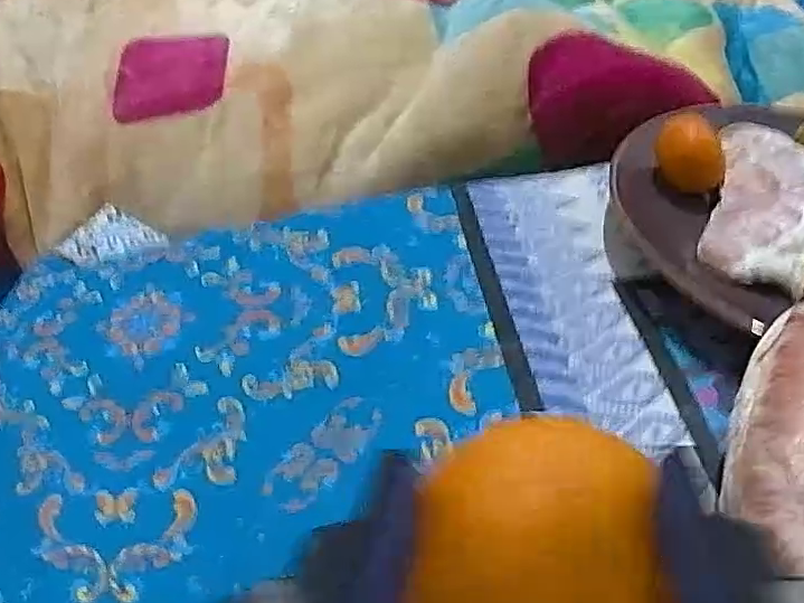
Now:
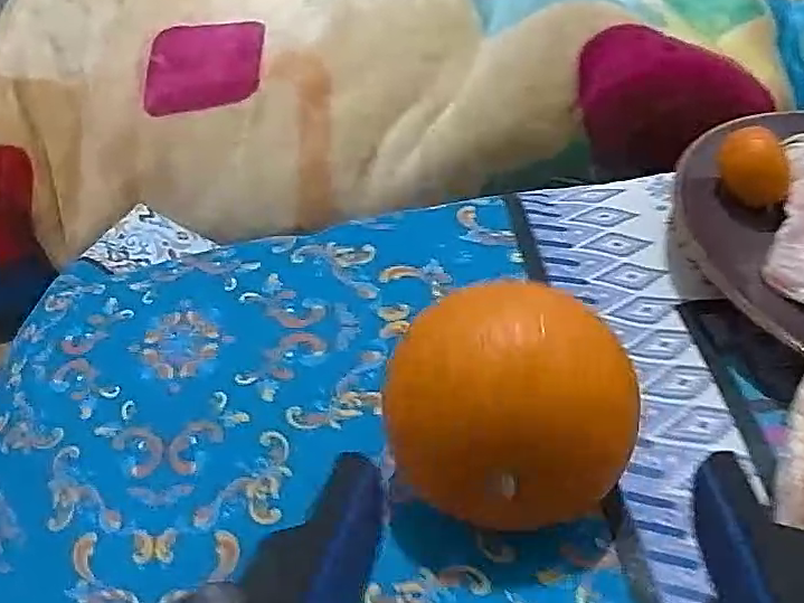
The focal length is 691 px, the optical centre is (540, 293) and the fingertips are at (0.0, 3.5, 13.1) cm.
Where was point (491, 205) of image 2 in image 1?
[438, 194]
